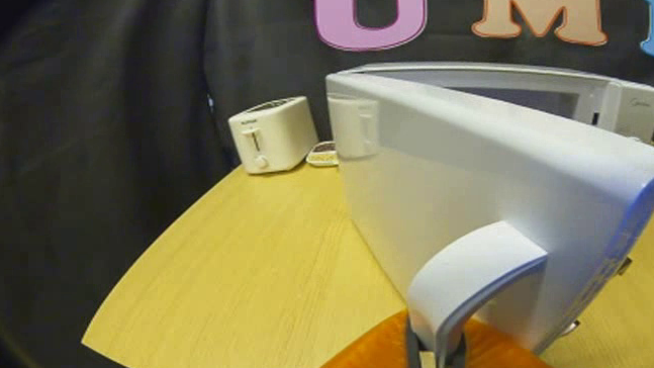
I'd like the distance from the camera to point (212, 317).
Approx. 12.5 in

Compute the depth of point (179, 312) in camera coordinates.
Approx. 12.9 in

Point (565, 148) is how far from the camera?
Approx. 2.7 in

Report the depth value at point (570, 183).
Approx. 2.6 in

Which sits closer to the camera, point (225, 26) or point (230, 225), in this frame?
Point (230, 225)

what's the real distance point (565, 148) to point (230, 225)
Approx. 19.4 in

